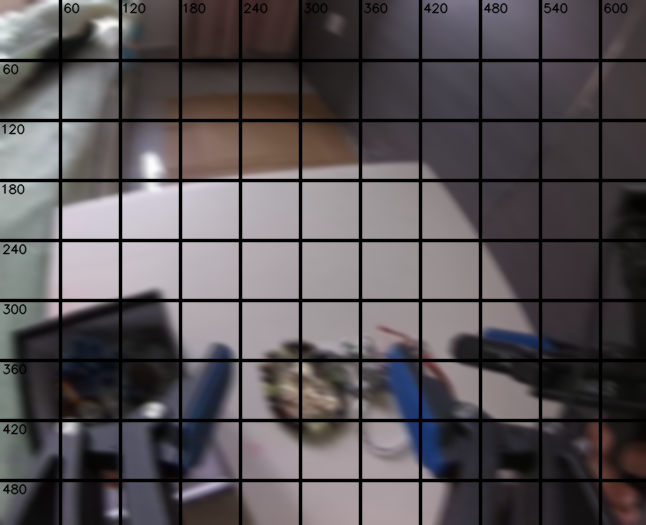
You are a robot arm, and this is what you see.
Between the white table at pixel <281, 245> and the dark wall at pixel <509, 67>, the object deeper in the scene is the dark wall.
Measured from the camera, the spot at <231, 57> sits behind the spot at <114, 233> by 103.6 cm.
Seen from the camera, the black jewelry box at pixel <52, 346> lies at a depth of 12.6 cm.
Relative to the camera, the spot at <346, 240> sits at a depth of 28.7 cm.
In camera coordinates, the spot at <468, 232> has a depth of 34.2 cm.
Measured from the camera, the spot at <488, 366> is 14.5 cm away.
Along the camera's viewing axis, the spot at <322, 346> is 22.7 cm out.
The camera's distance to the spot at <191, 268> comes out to 23.0 cm.
